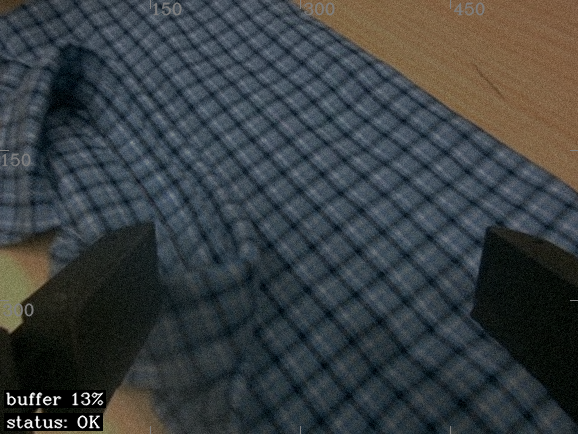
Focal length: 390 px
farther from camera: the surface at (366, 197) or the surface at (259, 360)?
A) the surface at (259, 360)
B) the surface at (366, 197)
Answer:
B
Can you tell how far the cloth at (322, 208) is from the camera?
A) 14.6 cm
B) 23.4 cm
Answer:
A
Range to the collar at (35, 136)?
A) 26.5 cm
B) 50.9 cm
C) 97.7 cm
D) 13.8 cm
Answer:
D
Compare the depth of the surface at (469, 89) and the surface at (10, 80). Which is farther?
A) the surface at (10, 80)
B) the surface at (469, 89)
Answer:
B
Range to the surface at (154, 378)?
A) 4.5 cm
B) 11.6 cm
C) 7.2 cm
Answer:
B
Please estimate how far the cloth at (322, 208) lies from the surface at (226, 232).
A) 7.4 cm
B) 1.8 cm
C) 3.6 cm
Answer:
C
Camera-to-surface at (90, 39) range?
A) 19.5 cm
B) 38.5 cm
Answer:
A
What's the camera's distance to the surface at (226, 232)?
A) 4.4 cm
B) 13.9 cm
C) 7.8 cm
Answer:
B
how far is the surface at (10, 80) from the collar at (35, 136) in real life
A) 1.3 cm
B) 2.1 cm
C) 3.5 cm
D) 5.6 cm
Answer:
D
